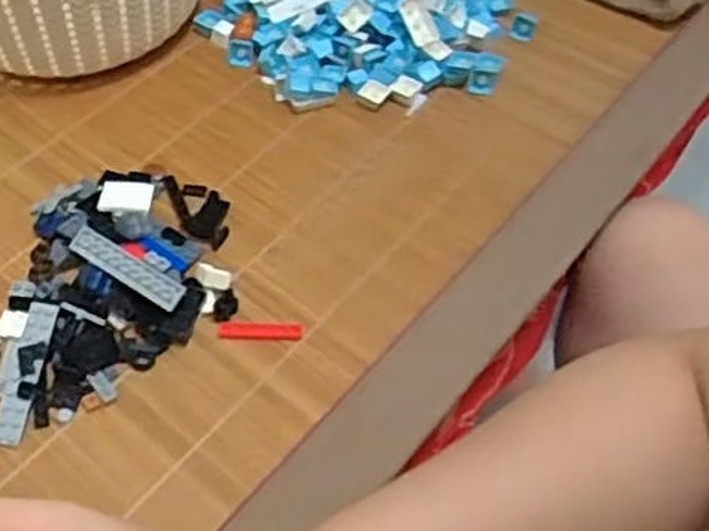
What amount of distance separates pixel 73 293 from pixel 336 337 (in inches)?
6.05

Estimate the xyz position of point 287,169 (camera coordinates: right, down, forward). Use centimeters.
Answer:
(-4.4, -6.3, 59.7)

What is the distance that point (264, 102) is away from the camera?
63.7 centimetres

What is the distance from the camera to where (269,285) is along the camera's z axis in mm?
545

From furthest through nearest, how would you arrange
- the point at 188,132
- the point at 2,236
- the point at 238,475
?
1. the point at 188,132
2. the point at 2,236
3. the point at 238,475

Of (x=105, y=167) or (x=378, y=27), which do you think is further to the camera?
(x=378, y=27)

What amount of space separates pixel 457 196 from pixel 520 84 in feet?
0.401

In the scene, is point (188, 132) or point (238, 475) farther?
point (188, 132)

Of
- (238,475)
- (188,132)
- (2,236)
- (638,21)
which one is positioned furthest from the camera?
(638,21)

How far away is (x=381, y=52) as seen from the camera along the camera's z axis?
656 mm

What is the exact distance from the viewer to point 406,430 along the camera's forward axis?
1.650ft

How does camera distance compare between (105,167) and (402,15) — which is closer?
(105,167)

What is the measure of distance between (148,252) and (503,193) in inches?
9.11

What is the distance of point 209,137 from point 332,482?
0.253 m

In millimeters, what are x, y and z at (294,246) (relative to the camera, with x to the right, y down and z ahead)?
(-37, -12, 562)

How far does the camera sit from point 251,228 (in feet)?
1.857

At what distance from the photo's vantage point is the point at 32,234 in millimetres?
552

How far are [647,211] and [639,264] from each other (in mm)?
40

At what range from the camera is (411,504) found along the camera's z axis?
315mm

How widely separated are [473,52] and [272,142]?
16.6cm

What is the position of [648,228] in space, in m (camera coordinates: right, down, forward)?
(0.184, -0.024, 0.597)

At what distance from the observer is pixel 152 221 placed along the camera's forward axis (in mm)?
547

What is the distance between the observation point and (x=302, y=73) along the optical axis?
64.6cm
